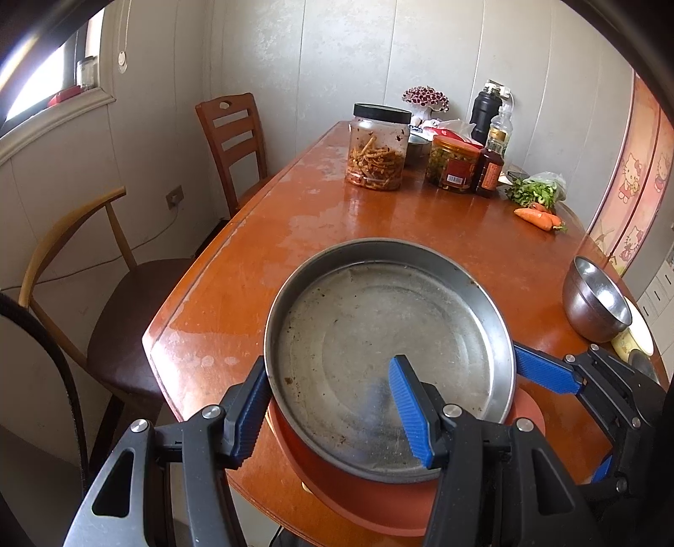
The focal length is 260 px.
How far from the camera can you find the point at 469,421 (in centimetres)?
6.9

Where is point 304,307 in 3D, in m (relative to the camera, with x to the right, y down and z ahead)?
(-0.016, 0.007, 0.143)

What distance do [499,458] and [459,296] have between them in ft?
0.37

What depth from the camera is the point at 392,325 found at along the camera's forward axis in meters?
0.15

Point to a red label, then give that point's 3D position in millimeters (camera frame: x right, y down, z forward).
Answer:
[453,167], at (224, -238, 407)

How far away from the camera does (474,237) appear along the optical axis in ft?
1.06

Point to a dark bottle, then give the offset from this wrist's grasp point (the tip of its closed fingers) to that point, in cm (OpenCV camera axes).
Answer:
[490, 169], offset (31.3, -28.4, 27.4)

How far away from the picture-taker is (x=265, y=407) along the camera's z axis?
0.314 feet

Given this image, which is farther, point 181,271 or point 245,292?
point 181,271

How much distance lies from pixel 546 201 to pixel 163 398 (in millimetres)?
969

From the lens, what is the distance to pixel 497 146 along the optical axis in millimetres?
381

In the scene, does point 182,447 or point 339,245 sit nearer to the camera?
point 182,447

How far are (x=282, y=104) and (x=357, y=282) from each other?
1238 mm

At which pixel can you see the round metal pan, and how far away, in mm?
(379, 337), 146 mm

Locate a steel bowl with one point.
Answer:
(599,304)

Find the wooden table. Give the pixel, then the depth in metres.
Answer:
(379, 210), 0.345 metres

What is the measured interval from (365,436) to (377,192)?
1.206ft

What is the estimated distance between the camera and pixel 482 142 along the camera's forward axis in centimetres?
61.1

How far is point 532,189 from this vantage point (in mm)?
438

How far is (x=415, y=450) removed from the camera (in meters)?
0.07

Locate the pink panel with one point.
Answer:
(632, 173)

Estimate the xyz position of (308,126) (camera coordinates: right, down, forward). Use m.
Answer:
(-0.123, -0.806, 1.046)

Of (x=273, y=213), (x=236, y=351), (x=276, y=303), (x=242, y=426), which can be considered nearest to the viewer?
(x=242, y=426)
